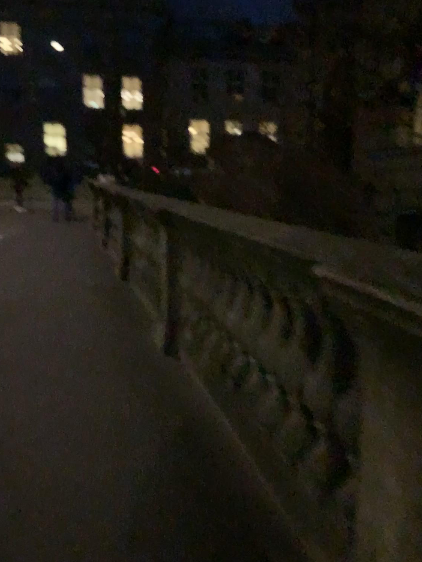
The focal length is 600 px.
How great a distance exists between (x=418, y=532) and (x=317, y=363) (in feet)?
3.25

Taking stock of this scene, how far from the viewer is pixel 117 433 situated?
3079mm

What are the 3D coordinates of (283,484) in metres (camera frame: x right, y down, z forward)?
(0.29, 0.80, 2.38)

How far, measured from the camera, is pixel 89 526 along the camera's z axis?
2.26 meters

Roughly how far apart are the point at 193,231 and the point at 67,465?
5.43 ft

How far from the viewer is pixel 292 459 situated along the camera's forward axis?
2387 millimetres

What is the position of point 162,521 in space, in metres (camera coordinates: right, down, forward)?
(-0.18, 0.92, 2.30)

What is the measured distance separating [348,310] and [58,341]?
11.4 feet

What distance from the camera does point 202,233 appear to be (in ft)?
11.8

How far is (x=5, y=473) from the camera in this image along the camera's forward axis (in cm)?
267

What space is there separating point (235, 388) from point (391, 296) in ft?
6.61

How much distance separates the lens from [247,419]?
9.59 feet

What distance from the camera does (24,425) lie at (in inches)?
125

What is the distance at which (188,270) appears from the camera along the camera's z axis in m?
4.14

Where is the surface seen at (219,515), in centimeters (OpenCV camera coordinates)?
(3, 91, 235)

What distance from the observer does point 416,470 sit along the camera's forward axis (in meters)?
1.31

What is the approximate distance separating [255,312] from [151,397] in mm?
1018
